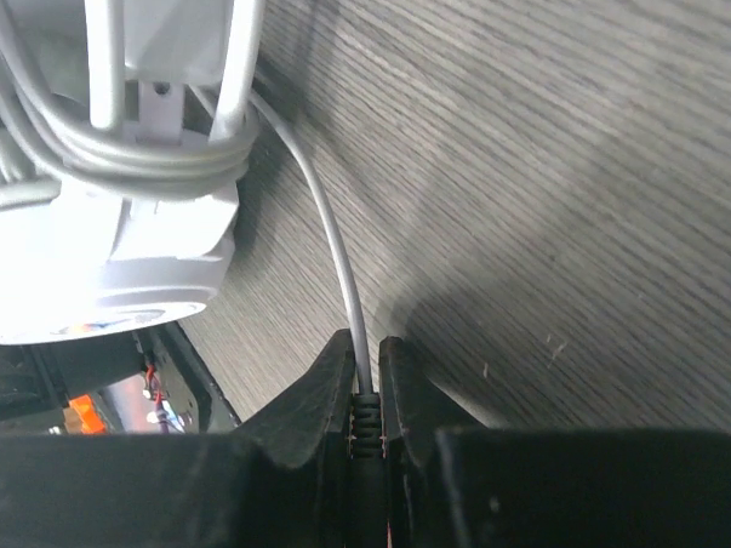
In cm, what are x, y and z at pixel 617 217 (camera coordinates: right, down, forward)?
(4.3, -1.0, 8.7)

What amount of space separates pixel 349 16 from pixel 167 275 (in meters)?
0.10

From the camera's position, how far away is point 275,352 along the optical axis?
0.23 metres

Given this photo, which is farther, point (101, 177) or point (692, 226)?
point (101, 177)

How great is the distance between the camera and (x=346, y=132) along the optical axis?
0.14 metres

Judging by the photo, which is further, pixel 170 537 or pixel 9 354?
pixel 9 354

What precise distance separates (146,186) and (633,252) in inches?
4.09

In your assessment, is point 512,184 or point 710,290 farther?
point 512,184

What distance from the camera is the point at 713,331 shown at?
0.08 metres

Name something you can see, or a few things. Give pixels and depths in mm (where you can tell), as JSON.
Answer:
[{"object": "ear cup", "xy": [53, 246], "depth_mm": 146}, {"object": "loose cable", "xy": [337, 260]}, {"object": "ear-cup yoke", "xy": [161, 112], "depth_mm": 120}]

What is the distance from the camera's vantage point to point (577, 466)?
0.03 metres

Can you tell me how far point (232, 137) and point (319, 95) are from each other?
30 mm

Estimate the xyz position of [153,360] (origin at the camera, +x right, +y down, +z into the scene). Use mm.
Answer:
(-147, 60, 367)

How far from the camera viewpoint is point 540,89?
9.2 centimetres

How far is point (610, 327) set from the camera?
0.10 meters

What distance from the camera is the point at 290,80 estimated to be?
0.15 metres

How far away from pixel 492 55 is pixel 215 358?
0.803 feet

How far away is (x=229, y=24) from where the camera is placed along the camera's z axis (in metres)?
0.11
